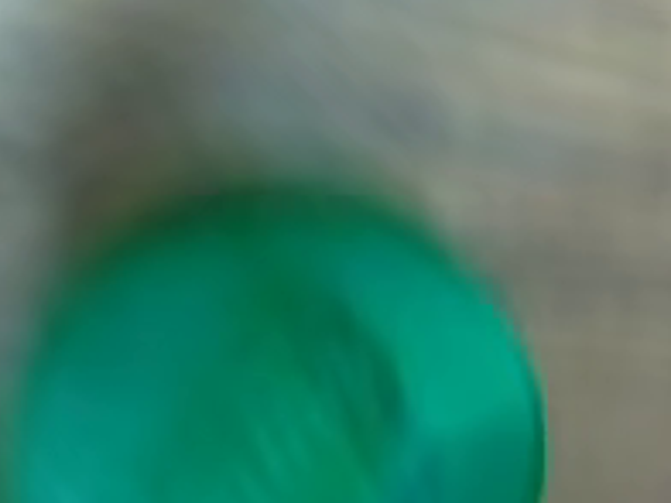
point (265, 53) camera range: 20.1 centimetres
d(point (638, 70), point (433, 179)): 4.4 centimetres
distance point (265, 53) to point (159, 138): 2.5 centimetres
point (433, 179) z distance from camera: 21.2 centimetres
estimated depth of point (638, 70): 21.4 centimetres
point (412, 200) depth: 21.3 centimetres
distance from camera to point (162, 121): 20.1 centimetres
